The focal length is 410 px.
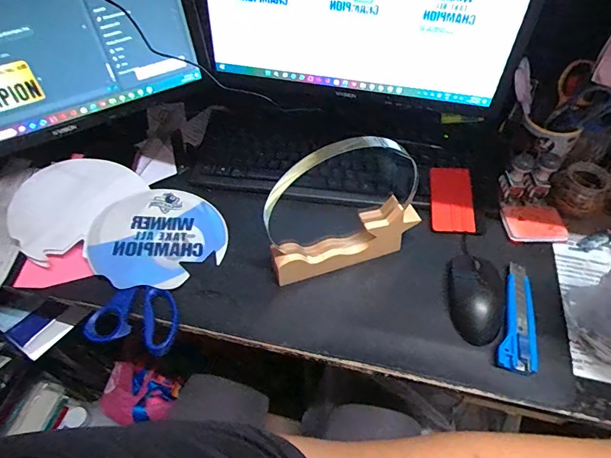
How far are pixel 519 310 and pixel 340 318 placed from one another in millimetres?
212

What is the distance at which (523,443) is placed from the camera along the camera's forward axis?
0.284 m

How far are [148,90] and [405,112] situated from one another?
39.4cm

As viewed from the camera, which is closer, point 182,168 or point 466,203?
point 466,203

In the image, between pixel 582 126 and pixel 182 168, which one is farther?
pixel 182 168

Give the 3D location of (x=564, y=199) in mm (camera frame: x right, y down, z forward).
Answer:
(366, -42, 584)

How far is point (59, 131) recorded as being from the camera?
0.605 meters

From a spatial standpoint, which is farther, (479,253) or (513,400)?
(479,253)

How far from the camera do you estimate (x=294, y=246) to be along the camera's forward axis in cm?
51.4

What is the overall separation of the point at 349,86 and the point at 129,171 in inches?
14.13

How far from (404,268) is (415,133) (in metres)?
0.229

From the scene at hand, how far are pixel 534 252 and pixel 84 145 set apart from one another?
698mm

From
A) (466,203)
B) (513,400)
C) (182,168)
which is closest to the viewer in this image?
(513,400)

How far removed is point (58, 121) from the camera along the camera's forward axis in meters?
0.597

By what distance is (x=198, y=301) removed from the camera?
52.1 centimetres

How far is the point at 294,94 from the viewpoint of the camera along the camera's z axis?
2.081 feet

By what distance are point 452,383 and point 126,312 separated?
39.9cm

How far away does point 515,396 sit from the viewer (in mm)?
448

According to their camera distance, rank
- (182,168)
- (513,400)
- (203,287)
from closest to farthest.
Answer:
(513,400) < (203,287) < (182,168)

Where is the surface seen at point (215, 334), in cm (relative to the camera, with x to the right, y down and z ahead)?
(-10.8, 12.7, 49.8)

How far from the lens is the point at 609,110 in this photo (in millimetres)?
535

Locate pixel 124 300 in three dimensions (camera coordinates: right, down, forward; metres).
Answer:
(-0.226, 0.089, 0.517)

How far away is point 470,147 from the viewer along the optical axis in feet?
2.138
